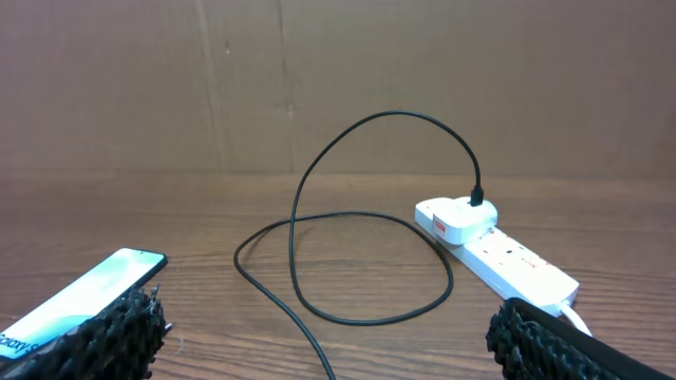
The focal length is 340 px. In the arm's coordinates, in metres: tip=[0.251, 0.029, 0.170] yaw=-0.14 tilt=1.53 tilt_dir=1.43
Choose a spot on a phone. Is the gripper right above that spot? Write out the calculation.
Phone: at (130, 267)
Where the gripper would land: below the picture
Error right in the picture ≈ -0.249 m
Error up in the picture ≈ 0.245 m
Picture right, in the arm's axes = (cos(yaw), sin(yaw)) = (cos(-0.14), sin(-0.14)) = (0.990, -0.140)
Picture up, in the arm's axes = (-sin(yaw), cos(yaw)) = (0.140, 0.990)
Move = error right · picture right + error up · picture up = -0.249 · (0.990, -0.140) + 0.245 · (0.140, 0.990) = (-0.212, 0.277) m
Target = tip + move = (0.251, 0.029) + (-0.212, 0.277) = (0.039, 0.306) m
Length of the move = √((-0.212)² + 0.277²) = 0.349 m
Lined up (within 0.02 m)? 0.349 ≥ 0.02, so no
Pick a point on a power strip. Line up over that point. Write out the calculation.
Power strip: at (522, 278)
Where the gripper would land: below the picture
Error right in the picture ≈ 0.174 m
Error up in the picture ≈ 0.187 m
Picture right, in the arm's axes = (cos(yaw), sin(yaw)) = (cos(-0.14), sin(-0.14)) = (0.990, -0.140)
Picture up, in the arm's axes = (-sin(yaw), cos(yaw)) = (0.140, 0.990)
Move = error right · picture right + error up · picture up = 0.174 · (0.990, -0.140) + 0.187 · (0.140, 0.990) = (0.198, 0.161) m
Target = tip + move = (0.251, 0.029) + (0.198, 0.161) = (0.449, 0.190) m
Length of the move = √(0.198² + 0.161²) = 0.255 m
Lined up already (within 0.02 m)? 0.255 ≥ 0.02, so no
